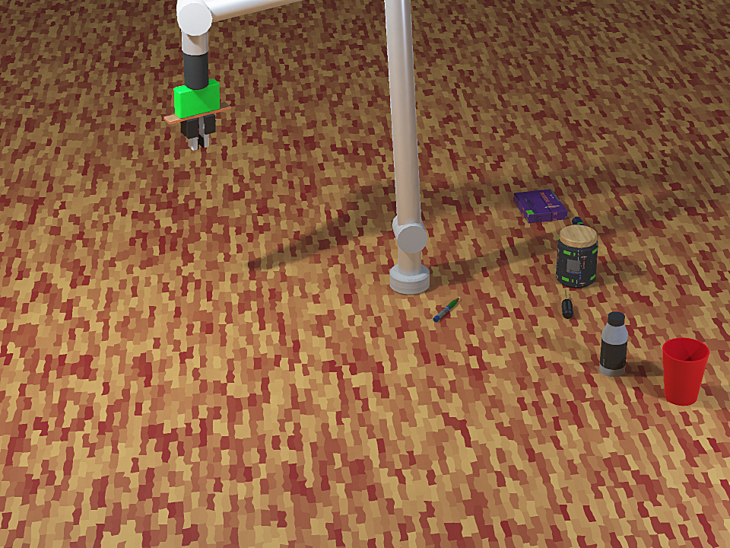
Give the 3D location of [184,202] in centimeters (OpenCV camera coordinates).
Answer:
(-39.8, -15.7, 334.2)

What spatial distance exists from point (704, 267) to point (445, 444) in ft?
2.671

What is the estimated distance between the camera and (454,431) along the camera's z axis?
257.2cm

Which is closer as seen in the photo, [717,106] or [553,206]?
[553,206]

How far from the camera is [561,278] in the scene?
2.994 m

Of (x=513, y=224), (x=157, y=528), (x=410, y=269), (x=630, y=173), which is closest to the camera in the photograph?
(x=157, y=528)

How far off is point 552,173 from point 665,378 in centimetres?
92.3

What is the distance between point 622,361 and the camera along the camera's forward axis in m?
2.703

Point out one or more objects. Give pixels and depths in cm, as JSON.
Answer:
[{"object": "box", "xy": [540, 205], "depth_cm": 326.3}, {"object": "bottle", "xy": [614, 345], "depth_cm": 268.3}]

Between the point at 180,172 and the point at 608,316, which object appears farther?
the point at 180,172

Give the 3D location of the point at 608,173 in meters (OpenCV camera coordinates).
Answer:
(0.554, -0.229, 3.449)

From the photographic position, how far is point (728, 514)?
7.778 ft

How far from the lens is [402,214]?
2.909m

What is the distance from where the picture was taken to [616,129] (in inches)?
144.23

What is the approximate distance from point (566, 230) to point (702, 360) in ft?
1.631

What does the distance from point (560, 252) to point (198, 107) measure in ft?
2.516

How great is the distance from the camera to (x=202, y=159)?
353.8 centimetres

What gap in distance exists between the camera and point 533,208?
10.665 ft
